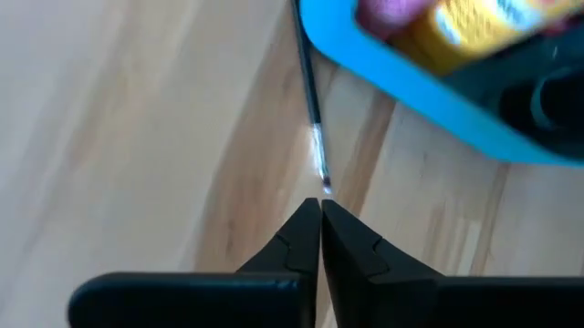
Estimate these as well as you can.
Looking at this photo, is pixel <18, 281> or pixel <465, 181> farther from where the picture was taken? Pixel <465, 181>.
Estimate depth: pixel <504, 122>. 18.4 centimetres.
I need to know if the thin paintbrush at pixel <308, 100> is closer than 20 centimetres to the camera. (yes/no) Yes.
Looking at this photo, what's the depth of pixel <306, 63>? 17.3 centimetres.
